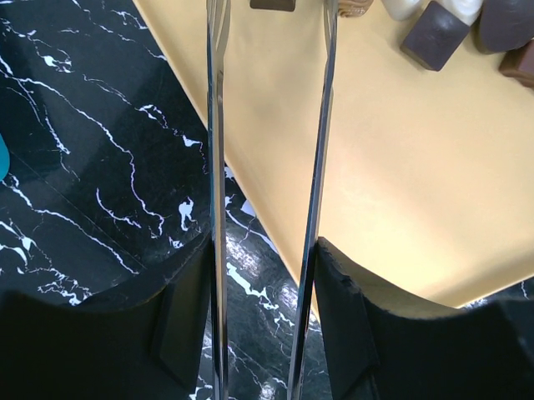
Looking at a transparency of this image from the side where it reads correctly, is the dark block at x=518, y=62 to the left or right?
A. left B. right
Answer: B.
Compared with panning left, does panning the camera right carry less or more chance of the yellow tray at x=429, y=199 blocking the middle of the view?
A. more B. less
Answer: A.
